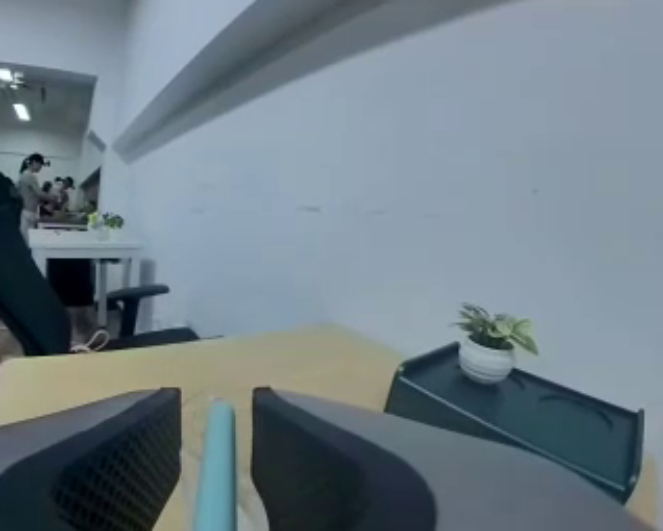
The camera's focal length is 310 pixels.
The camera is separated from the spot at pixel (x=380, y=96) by 60 centimeters.
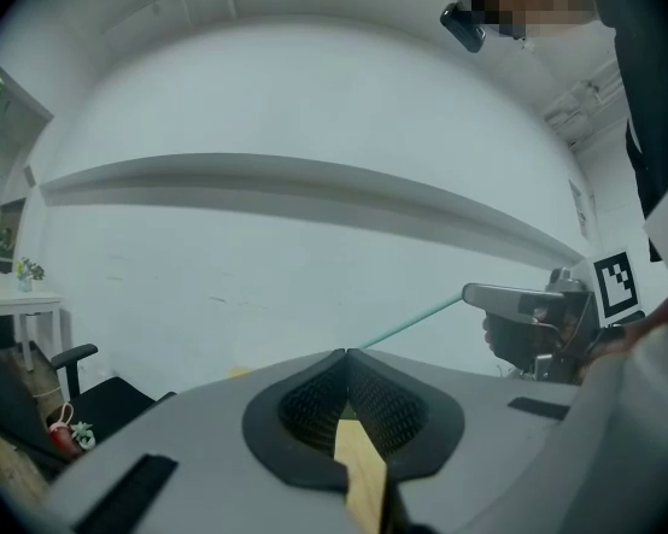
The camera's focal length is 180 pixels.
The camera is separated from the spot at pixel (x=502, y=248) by 80 centimeters.
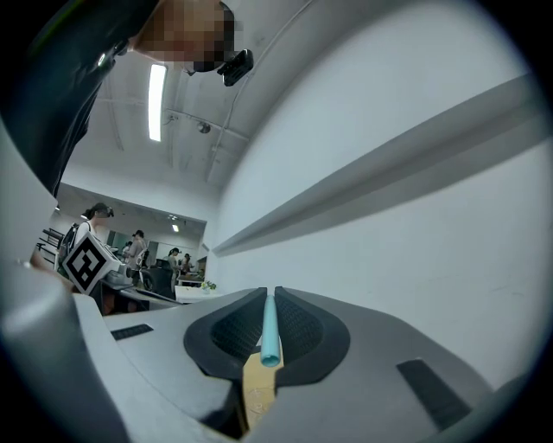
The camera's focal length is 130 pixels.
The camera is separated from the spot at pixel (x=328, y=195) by 64 centimeters.
